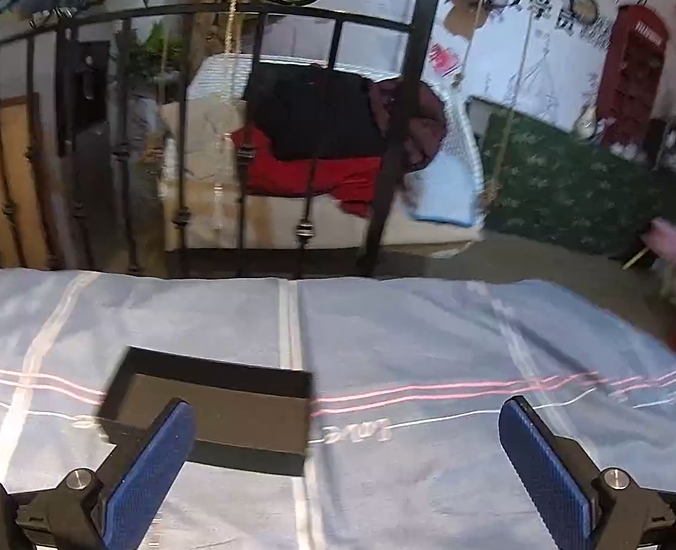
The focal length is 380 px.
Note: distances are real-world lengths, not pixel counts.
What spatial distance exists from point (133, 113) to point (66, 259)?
53.28 inches

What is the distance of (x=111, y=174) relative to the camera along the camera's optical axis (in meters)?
1.226

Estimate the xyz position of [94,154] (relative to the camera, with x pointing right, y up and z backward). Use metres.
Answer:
(-0.854, 0.433, -1.066)

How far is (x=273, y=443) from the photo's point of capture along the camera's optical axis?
0.326m

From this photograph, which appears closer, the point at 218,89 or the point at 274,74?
the point at 274,74

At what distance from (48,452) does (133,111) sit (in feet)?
6.490

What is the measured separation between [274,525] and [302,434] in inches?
3.94

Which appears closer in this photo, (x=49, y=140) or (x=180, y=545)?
(x=180, y=545)

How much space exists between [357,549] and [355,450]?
0.323 ft

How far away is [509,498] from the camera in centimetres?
28.3

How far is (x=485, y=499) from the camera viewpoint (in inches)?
11.15

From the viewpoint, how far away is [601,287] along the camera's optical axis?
1.848m

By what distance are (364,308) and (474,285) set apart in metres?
0.201

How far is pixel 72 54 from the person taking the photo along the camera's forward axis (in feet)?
2.471

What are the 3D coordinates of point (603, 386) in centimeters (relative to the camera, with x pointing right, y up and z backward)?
(36.7, -14.9, -40.6)

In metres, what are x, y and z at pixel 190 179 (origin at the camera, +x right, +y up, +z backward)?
(-0.491, 0.322, -1.153)

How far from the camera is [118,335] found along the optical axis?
1.268 feet

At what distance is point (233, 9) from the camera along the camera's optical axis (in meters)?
0.428

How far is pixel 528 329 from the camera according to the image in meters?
0.490

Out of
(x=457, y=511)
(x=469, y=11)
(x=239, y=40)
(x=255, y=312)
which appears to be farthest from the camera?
(x=469, y=11)

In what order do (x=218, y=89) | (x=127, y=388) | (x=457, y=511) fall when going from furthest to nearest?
(x=218, y=89), (x=127, y=388), (x=457, y=511)

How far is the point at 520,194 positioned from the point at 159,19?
2.288 m

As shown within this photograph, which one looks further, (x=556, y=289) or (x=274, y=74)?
(x=274, y=74)
